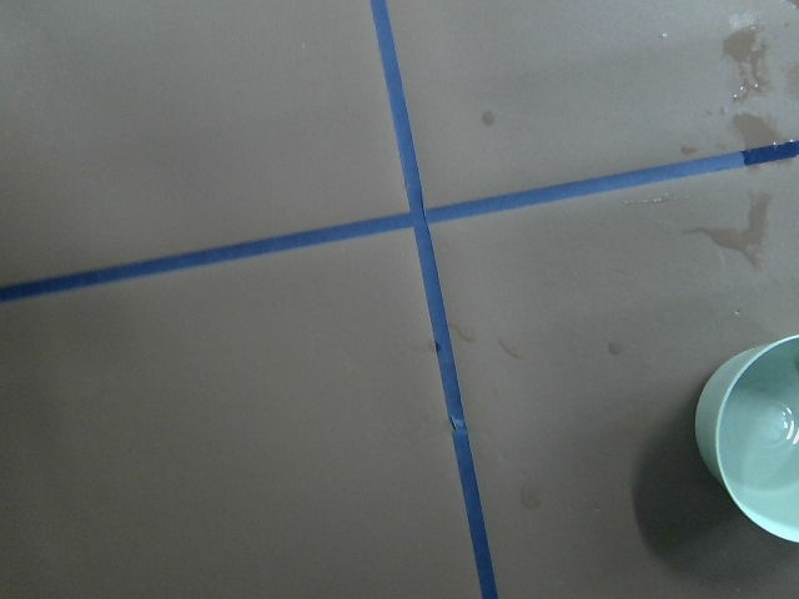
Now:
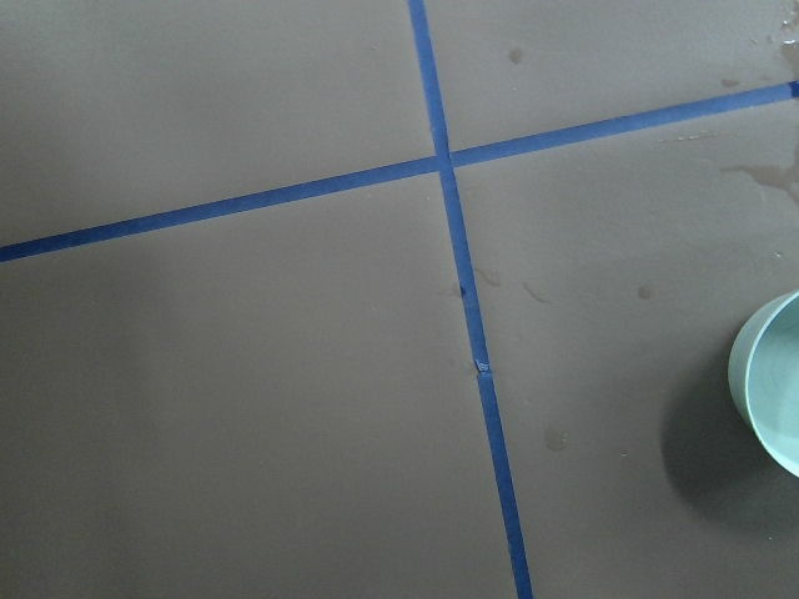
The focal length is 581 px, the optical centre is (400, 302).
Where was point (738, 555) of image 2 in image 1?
out of view
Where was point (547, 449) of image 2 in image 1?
[522, 507]
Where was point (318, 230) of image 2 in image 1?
[291, 284]
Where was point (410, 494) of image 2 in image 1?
[383, 558]
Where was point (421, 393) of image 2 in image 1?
[395, 452]
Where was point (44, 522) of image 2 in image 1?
out of view
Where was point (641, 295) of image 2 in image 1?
[610, 351]
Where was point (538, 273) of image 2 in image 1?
[512, 330]
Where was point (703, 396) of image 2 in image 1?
[671, 450]
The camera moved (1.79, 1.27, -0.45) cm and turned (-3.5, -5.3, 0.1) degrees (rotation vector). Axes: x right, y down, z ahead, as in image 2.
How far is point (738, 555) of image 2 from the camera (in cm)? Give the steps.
In image 1: out of view, so can't triangulate
Depth: about 36.0 cm
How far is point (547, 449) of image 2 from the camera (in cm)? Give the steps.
In image 1: (522, 507)
Lens distortion: small
Corrected for the turn = (522, 507) rotated by (3.5, 5.3, -0.1) degrees = (577, 472)
Disparity in x = 577 - 547 = 30 px
Pixels from centre = 577 - 400 = 177 px
Depth = (focal length * move right - pixels from centre * move ahead) / disparity = (581 * 1.79 - 177 * (-0.45)) / 30 = (1039.99 - (-79.65)) / 30 = 1119.64 / 30 = 37.3 cm
